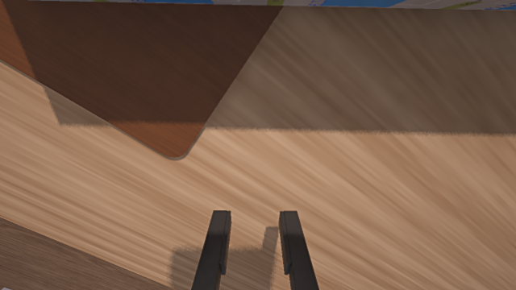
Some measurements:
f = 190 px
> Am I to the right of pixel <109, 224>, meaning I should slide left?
Yes.
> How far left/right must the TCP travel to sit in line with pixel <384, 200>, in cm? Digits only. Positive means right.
7.8
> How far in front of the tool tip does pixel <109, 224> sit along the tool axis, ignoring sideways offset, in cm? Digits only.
2.0
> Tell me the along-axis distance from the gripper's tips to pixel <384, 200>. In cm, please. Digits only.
1.8
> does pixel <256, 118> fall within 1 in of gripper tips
No.
